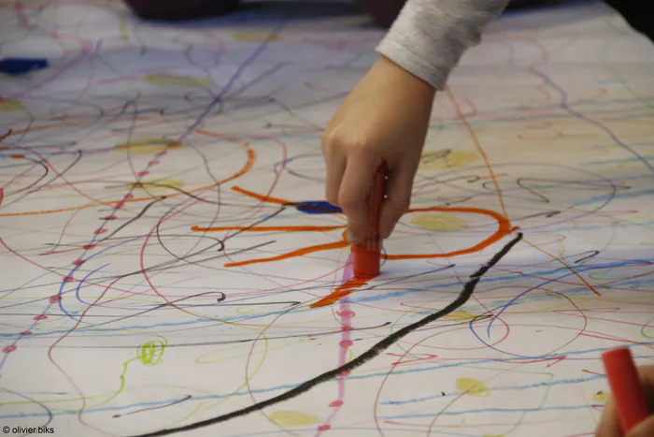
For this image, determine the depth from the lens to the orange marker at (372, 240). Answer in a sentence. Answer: In this image, the depth of the orange marker at (372, 240) is roughly 76.7 cm.
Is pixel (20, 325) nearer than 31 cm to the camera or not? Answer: No
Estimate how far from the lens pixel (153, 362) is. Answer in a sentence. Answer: From where the picture was taken, pixel (153, 362) is about 69.1 cm away.
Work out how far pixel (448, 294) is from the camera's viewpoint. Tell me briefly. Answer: By my estimate, pixel (448, 294) is 76.6 cm from the camera.
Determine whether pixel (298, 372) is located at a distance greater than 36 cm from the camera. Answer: Yes
